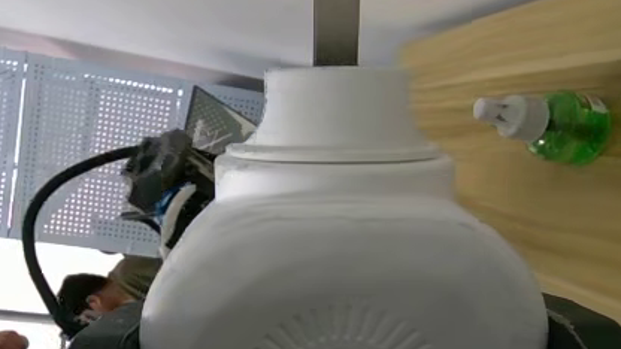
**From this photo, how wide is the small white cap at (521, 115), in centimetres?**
I'd say 2.6 centimetres.

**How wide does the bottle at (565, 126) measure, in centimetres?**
About 3.9 centimetres across.

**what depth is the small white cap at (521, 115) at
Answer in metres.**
That's 0.353 metres.

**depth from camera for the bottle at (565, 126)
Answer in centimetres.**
Its depth is about 35.4 centimetres.

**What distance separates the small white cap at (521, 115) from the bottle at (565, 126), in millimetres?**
About 28 millimetres apart.

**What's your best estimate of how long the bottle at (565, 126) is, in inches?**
2.7 inches.

